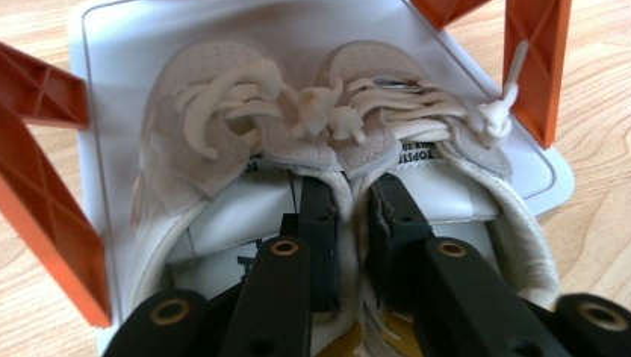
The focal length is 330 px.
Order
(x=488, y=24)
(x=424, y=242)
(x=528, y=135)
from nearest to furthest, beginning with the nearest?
(x=424, y=242)
(x=528, y=135)
(x=488, y=24)

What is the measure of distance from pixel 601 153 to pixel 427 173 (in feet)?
0.518

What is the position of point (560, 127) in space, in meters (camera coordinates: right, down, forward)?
(0.154, -0.032, 0.204)

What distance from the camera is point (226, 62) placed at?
141 mm

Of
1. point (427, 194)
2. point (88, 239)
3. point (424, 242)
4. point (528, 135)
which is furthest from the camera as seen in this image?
point (528, 135)

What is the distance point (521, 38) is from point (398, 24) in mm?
88

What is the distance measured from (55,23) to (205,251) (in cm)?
25.0

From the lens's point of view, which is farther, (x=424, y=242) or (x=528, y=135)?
(x=528, y=135)

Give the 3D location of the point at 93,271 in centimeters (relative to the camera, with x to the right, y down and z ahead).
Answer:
(-9.2, 3.8, 13.5)

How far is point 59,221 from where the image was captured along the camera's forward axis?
0.408 ft

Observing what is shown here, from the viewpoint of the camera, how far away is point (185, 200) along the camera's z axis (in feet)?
0.297

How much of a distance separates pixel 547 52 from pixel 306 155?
5.79 inches

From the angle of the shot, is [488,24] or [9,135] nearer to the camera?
[9,135]

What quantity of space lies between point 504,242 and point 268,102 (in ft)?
0.316

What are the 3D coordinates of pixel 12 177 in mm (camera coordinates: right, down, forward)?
(-99, 0, 107)

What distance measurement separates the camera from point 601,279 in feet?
0.523

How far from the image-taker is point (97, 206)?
0.160 meters

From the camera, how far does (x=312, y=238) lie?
0.257ft

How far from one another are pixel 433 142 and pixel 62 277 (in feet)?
0.469

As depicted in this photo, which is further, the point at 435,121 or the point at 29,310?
the point at 29,310

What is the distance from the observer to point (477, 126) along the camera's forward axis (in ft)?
0.357

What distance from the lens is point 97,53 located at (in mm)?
213

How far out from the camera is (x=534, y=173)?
175mm
